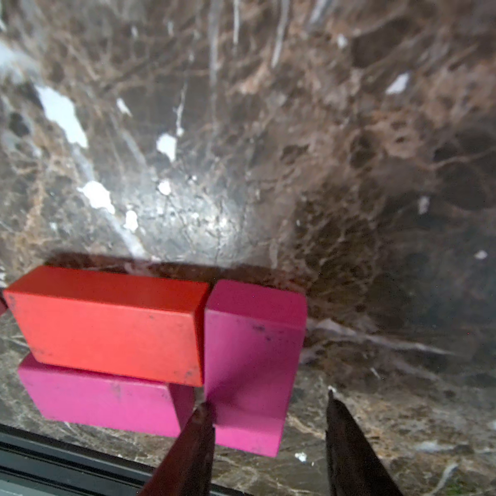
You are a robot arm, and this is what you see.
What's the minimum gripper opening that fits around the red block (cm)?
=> It's about 3.2 cm across.
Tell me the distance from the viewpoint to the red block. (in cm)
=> The camera is 8.3 cm from the red block.
